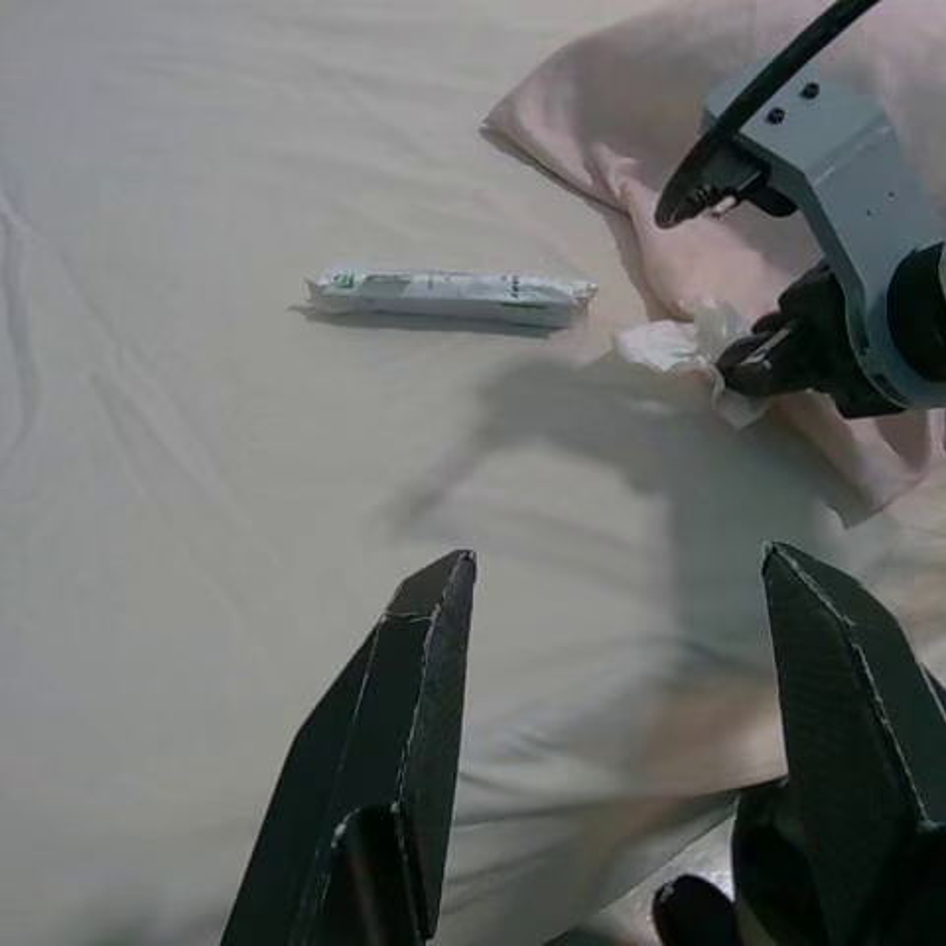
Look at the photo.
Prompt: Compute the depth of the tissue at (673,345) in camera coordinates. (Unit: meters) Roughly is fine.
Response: 0.39 m.

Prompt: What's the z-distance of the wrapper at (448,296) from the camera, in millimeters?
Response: 407 mm.

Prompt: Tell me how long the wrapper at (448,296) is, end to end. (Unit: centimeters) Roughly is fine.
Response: 14 cm.

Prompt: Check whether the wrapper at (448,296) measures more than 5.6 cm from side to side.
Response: No.

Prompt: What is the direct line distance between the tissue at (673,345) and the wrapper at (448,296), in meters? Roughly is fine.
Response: 0.11 m.

